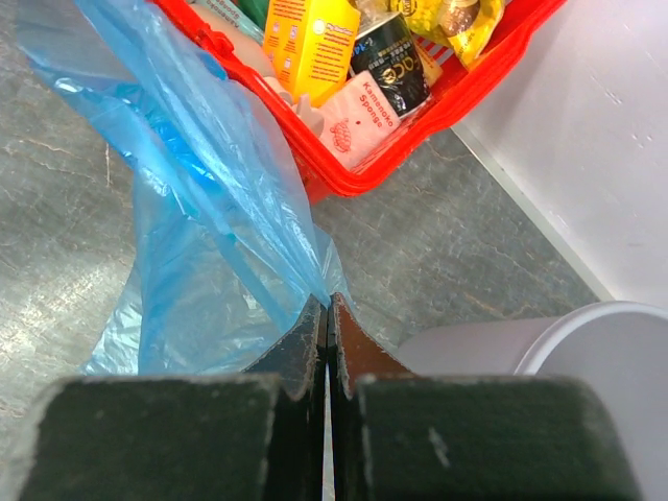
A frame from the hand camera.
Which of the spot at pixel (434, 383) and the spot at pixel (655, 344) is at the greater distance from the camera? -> The spot at pixel (655, 344) is further.
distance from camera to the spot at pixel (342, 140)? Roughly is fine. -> 43 cm from the camera.
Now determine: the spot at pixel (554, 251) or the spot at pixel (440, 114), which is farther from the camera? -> The farther one is the spot at pixel (554, 251).
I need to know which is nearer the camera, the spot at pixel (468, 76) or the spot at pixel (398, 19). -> The spot at pixel (468, 76) is the nearer one.
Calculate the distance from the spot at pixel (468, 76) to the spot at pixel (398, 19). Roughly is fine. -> Somewhere around 16 cm.
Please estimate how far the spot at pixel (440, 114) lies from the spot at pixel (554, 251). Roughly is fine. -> roughly 42 cm
